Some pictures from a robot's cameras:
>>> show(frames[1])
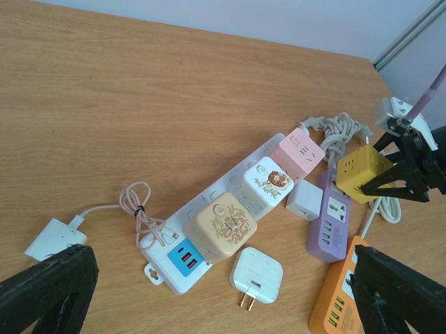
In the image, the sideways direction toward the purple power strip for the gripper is right.
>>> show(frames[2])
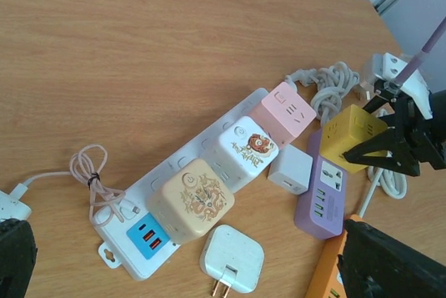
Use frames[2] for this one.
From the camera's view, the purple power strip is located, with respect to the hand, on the right.
